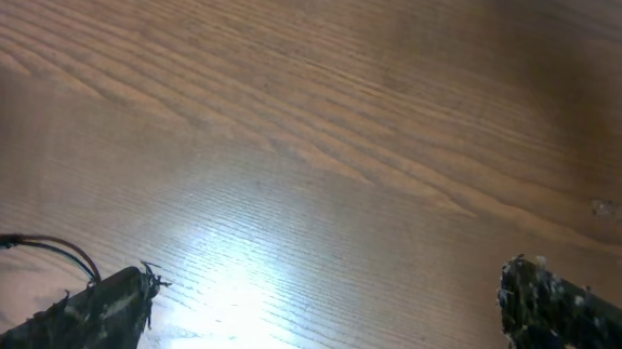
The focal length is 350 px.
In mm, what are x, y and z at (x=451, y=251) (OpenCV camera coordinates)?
(135, 73, 333)

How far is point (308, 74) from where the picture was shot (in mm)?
328

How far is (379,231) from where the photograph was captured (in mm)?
335

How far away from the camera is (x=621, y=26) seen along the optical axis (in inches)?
12.24

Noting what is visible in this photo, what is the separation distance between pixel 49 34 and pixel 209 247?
0.26m

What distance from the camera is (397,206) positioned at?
332 mm

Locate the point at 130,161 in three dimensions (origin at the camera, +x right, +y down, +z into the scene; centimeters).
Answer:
(-17.4, -1.3, 34.1)

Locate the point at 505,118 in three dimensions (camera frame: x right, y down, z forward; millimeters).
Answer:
(182, -52, 322)

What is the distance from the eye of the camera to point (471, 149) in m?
0.33

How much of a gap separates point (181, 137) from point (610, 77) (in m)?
0.41

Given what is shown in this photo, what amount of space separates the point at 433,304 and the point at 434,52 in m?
0.24

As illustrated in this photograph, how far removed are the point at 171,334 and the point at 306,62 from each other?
0.978 ft

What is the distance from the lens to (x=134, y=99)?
0.34 metres

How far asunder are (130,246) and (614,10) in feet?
1.66

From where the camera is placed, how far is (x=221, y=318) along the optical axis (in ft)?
1.14

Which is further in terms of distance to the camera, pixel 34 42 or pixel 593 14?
pixel 34 42

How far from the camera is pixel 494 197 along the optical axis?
0.33m

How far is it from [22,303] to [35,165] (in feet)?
0.46

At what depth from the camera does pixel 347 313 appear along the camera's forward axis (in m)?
0.34

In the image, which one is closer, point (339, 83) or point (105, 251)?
point (339, 83)
